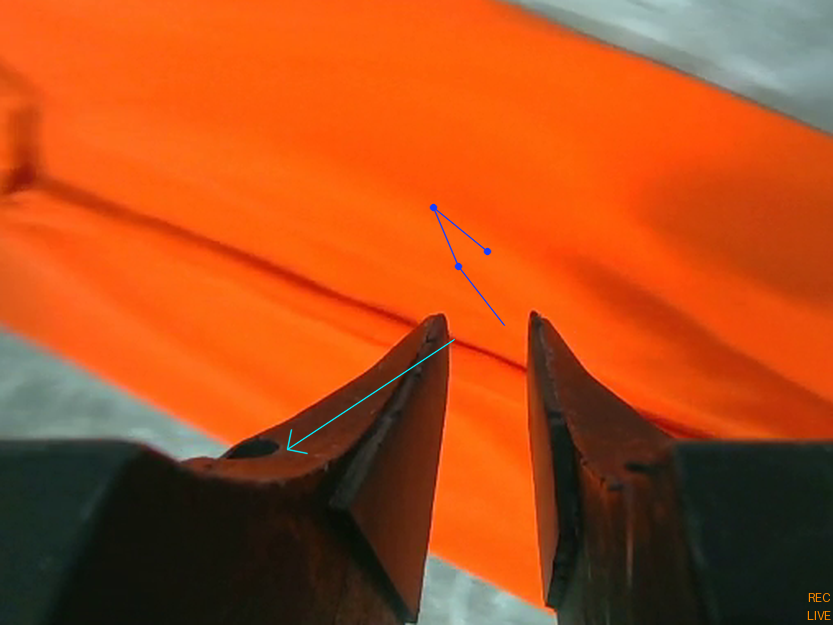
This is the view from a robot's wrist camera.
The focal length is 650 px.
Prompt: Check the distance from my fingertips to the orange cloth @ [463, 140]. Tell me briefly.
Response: 7.5 centimetres.

